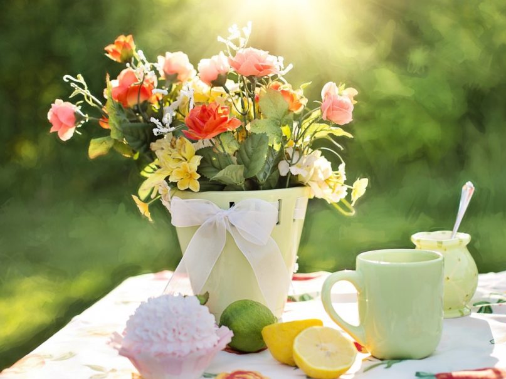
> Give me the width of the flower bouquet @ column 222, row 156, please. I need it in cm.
About 29.2 cm.
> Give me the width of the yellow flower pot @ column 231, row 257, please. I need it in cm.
About 15.9 cm.
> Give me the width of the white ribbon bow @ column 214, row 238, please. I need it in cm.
About 12.7 cm.
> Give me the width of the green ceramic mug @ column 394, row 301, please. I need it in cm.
About 11.6 cm.
